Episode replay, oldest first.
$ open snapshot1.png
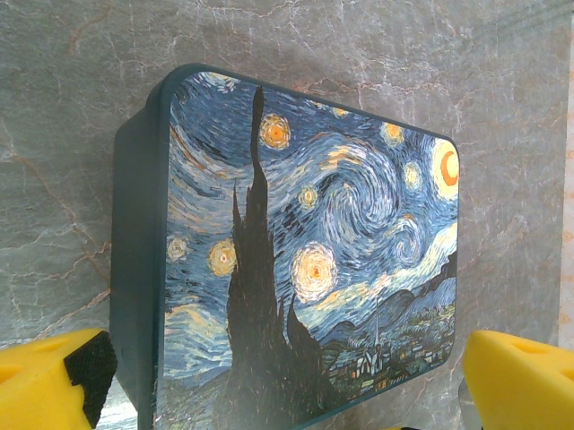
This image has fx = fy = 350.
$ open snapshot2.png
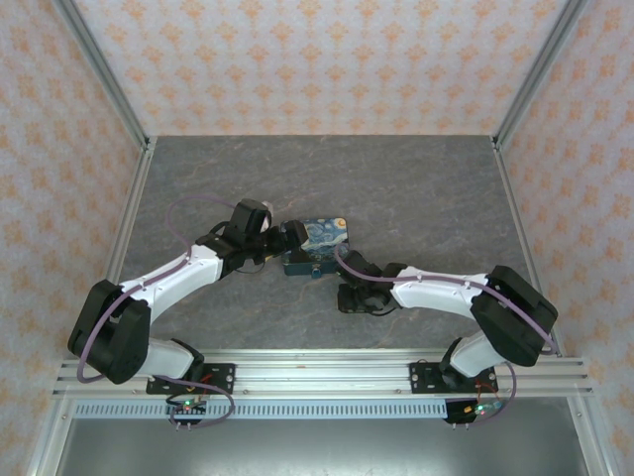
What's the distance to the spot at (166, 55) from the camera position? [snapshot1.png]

6.9 inches

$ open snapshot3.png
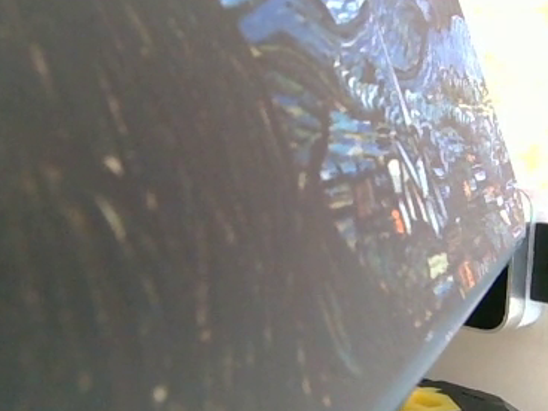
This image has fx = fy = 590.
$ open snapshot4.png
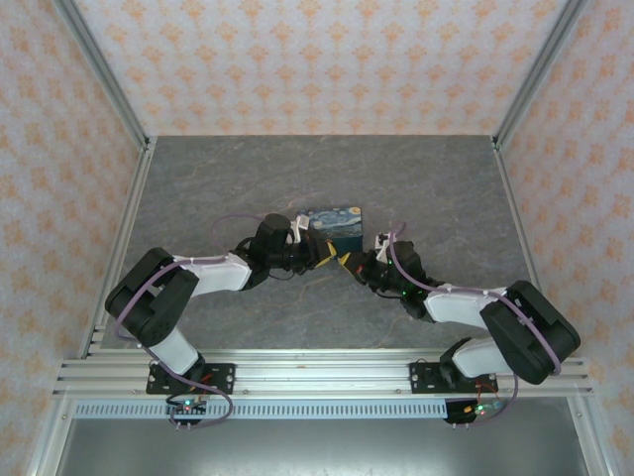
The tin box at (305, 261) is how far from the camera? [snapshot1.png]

5.3 inches

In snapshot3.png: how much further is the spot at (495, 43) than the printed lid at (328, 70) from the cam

21.4 inches

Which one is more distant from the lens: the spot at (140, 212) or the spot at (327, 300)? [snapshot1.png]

the spot at (327, 300)

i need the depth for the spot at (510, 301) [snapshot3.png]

6.6 inches

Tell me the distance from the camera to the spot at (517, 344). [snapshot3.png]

6.9 inches

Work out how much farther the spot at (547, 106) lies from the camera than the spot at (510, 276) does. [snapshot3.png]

17.1 inches

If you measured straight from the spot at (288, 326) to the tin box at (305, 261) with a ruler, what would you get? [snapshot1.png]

1.0 inches

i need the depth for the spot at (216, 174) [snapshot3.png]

2.1 inches

